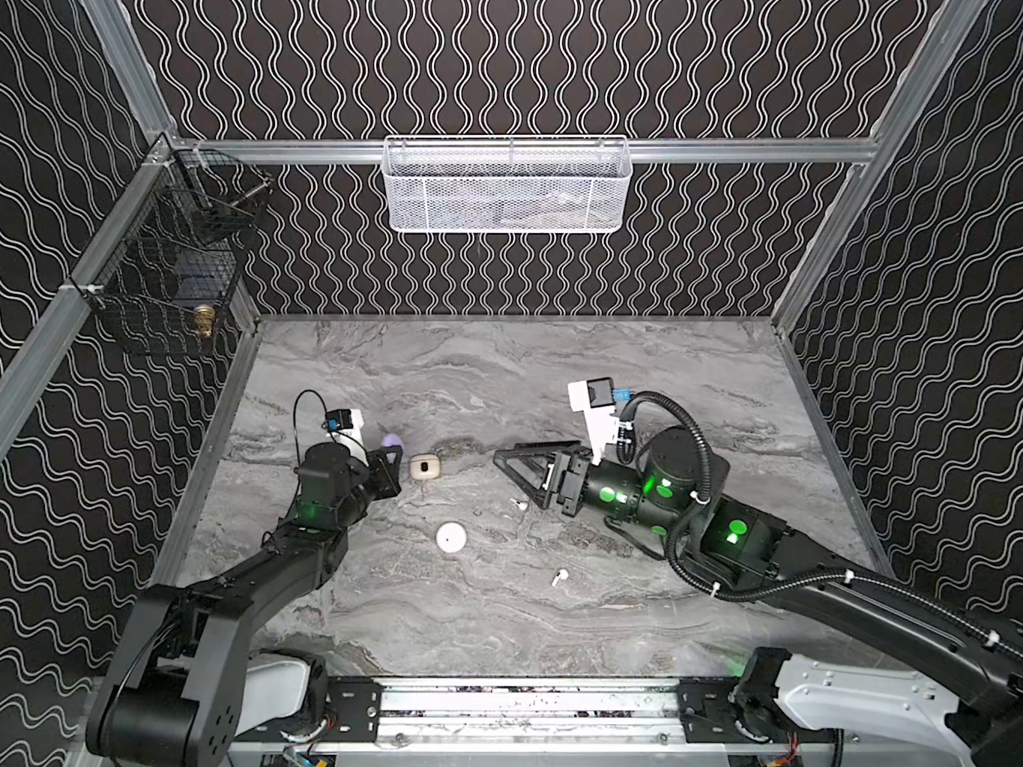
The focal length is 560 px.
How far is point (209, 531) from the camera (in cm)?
92.2
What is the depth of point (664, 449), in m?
0.516
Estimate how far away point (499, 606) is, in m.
0.856
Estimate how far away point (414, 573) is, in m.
0.883
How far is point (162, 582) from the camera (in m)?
0.920
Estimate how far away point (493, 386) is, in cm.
111.9
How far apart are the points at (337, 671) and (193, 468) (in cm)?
49.1
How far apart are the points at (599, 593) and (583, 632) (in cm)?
6.4
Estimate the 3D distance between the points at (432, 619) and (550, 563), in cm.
20.2
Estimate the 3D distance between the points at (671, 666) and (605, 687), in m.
0.101
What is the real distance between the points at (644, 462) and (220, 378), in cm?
95.8
